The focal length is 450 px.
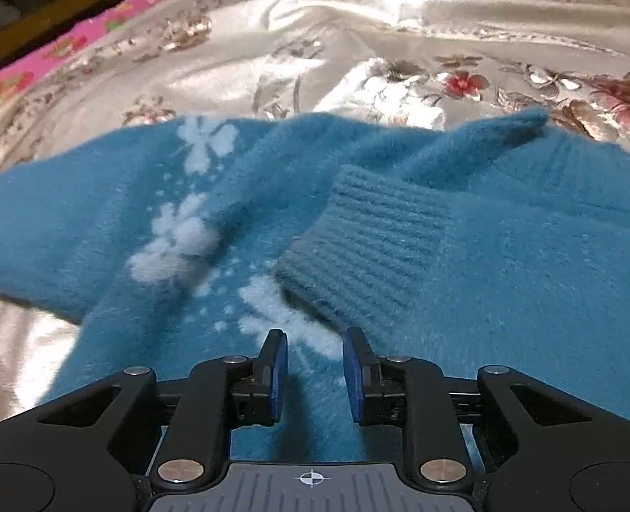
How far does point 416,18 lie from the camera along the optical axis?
38.4 centimetres

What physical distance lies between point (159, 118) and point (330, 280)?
20.5 centimetres

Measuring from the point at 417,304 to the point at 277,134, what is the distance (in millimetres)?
134

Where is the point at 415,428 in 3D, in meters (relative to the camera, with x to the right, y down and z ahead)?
(0.017, 0.029, 0.070)

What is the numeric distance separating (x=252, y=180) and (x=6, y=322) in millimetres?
171

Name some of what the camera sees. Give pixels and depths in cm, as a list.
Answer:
- pink sheet (31, 76): 51.3 cm
- blue fuzzy sweater (582, 298): 17.3 cm
- shiny floral bedspread (373, 22): 38.5 cm

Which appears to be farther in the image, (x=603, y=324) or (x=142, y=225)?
(x=142, y=225)

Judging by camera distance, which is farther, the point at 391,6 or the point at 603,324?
the point at 391,6

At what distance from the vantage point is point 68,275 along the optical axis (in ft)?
0.694

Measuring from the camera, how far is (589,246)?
0.187m

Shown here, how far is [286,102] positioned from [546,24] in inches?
11.66

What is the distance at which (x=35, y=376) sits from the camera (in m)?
0.190

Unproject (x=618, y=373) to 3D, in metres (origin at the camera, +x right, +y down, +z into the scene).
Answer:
(0.123, 0.050, 0.148)

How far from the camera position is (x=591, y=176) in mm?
215

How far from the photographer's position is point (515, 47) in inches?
13.36

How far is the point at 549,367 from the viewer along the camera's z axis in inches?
6.20

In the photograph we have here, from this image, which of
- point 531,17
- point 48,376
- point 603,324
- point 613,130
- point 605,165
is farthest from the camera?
point 531,17

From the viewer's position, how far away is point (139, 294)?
193 millimetres
